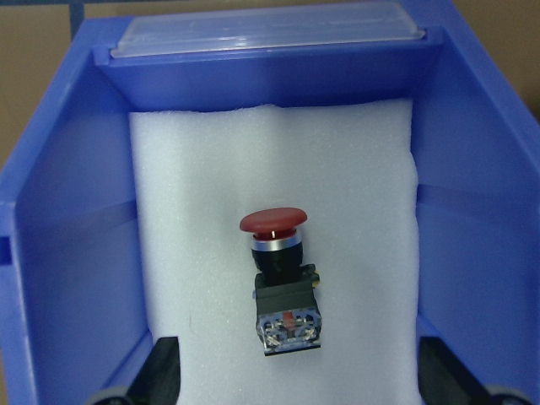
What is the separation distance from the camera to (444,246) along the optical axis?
0.21m

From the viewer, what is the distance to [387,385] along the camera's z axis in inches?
9.98

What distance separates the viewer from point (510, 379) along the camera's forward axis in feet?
0.50

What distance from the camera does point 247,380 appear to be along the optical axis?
10.02 inches

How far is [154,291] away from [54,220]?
0.10 m

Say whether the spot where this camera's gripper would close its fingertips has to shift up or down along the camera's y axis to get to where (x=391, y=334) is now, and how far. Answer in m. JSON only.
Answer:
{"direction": "down", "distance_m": 0.026}

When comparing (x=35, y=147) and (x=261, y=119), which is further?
(x=261, y=119)

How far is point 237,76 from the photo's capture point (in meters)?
0.21

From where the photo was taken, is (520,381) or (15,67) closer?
(520,381)

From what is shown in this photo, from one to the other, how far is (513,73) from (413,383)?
0.21 meters

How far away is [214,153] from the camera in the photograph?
0.775ft

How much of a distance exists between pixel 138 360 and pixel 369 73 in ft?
0.69

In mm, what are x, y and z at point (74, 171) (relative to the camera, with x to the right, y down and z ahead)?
(-88, -15, 175)

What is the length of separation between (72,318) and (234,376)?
0.12 m

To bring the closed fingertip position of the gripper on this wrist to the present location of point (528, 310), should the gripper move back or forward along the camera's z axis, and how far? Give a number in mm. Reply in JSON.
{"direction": "back", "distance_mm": 19}

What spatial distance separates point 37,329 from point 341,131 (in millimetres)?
181

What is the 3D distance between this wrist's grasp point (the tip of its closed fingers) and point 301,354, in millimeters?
100

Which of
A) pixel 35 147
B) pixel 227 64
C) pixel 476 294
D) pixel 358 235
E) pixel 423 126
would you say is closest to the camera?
pixel 35 147

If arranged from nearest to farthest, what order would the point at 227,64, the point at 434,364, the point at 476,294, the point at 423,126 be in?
the point at 434,364
the point at 476,294
the point at 227,64
the point at 423,126

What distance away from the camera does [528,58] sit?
259 millimetres

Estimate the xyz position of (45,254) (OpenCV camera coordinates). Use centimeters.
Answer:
(-8.8, 2.0, 15.2)

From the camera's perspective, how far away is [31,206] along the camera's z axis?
14.5cm

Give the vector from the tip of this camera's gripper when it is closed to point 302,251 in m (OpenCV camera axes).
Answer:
(0.005, -0.030, 0.063)

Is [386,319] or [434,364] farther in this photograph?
[386,319]

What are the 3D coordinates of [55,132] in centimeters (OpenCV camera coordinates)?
(-9.0, -3.0, 16.2)

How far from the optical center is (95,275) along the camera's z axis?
190 millimetres

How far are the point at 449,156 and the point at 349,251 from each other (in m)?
0.08
